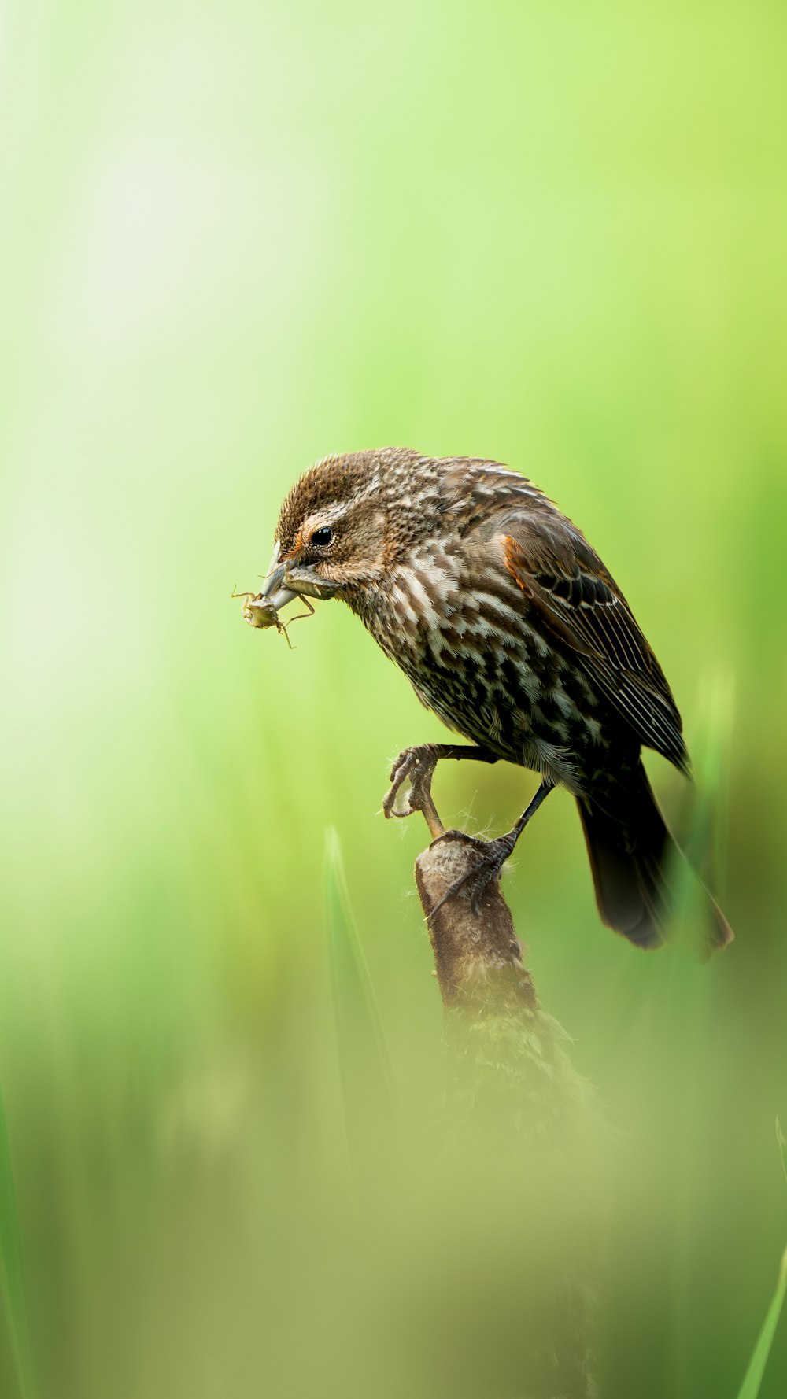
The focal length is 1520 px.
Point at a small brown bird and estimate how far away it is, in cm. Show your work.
Location: (499, 649)
Edge pixels: (343, 456), (729, 939)
Apparent size = √((729 − 343)² + (939 − 456)²) = 618 px
Physical size ≈ 16.5 cm
Depth = focal length × physical size / apparent size = 1520 × 16.5 / 618 = 40.6 cm
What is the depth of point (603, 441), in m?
0.46
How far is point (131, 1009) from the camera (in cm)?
39.0
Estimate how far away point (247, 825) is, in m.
0.43
